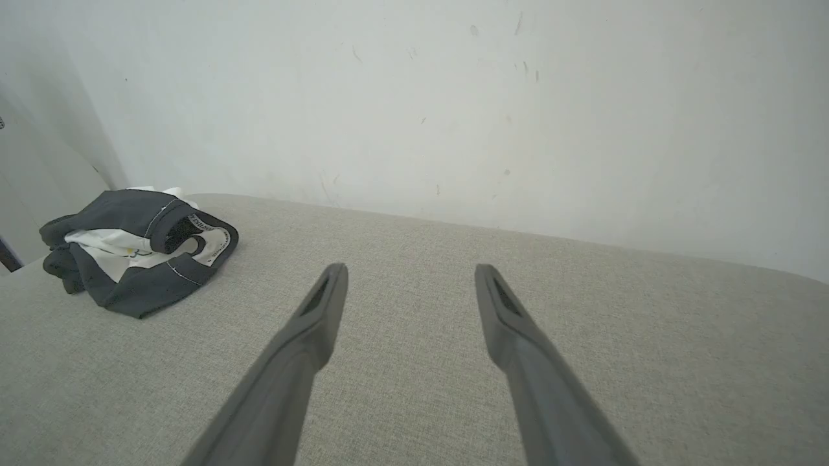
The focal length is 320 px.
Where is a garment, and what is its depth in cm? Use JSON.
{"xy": [142, 248], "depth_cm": 34.2}
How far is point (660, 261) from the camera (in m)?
0.37
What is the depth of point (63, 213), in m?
0.82
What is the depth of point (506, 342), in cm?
7.9
